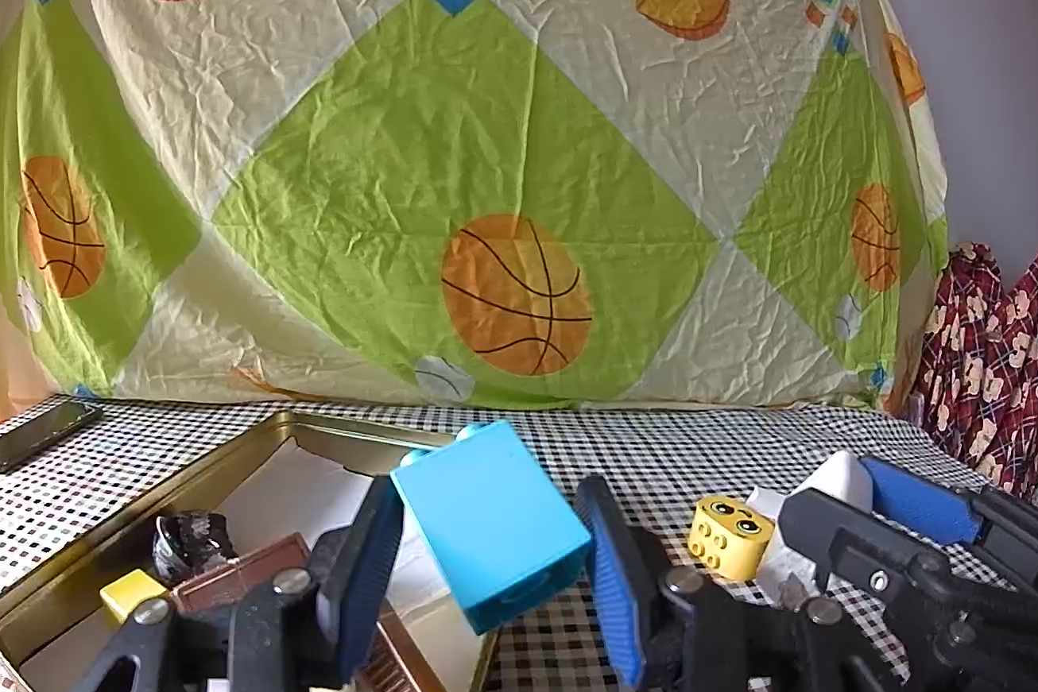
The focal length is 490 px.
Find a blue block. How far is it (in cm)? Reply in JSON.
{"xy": [503, 534], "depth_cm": 9.8}
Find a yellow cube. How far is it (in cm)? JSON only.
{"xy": [729, 537], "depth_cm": 26.3}
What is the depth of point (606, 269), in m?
0.480
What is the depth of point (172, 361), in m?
0.440
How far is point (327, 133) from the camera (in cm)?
40.0
